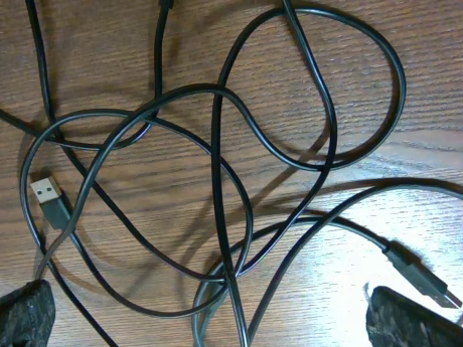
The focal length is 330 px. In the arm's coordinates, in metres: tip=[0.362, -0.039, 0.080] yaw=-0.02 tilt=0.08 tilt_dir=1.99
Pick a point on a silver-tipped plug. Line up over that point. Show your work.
Silver-tipped plug: at (48, 196)
Spot straight below the gripper: (219, 191)
Offset right in the image ≈ -0.094 m
Offset up in the image ≈ -0.006 m
Image right, in the arm's axes = (cos(yaw), sin(yaw)) = (cos(-0.02), sin(-0.02)) = (1.000, -0.020)
Image up, in the arm's axes = (-sin(yaw), cos(yaw)) = (0.020, 1.000)
Move = offset right × image right + offset up × image up = -0.094 × (1.000, -0.020) + (-0.006) × (0.020, 1.000) = (-0.094, -0.004) m
New position = tip + move = (0.362, -0.039) + (-0.094, -0.004) = (0.268, -0.043) m
Length of the move = √((-0.094)² + (-0.004)²) = 0.094 m
Lined up before the move (within 0.02 m)? 0.094 ≥ 0.02, so no
